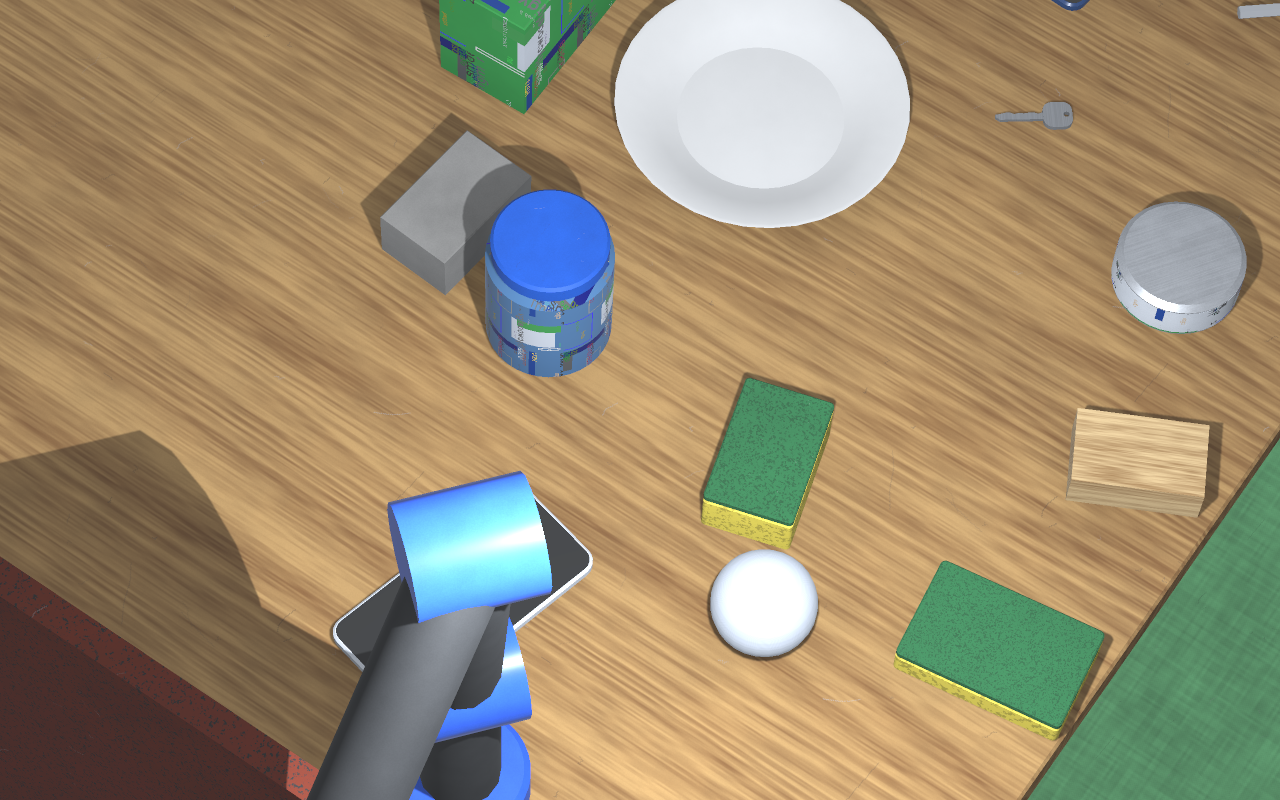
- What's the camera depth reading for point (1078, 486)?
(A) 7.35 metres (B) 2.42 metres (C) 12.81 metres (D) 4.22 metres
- (B) 2.42 metres
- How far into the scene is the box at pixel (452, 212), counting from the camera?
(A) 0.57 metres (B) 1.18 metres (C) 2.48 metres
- (C) 2.48 metres
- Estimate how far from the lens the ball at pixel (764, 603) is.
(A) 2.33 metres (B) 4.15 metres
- (A) 2.33 metres
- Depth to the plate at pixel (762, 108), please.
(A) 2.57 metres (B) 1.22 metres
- (A) 2.57 metres
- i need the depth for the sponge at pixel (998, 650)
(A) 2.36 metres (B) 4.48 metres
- (A) 2.36 metres
